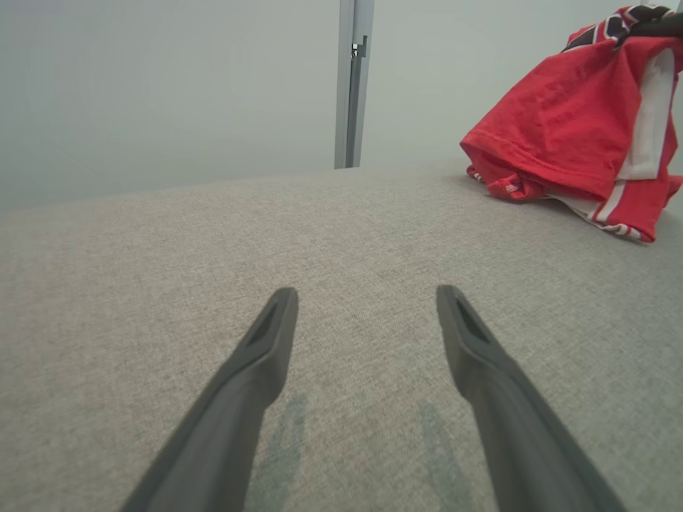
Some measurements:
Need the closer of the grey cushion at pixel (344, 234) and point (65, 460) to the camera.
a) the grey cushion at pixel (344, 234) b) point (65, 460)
b
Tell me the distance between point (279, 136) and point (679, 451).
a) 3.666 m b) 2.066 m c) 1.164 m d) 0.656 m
d
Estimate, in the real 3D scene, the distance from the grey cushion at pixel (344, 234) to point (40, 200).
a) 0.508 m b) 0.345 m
a
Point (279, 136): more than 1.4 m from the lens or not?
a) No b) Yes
a
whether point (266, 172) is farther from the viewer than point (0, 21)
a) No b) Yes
b
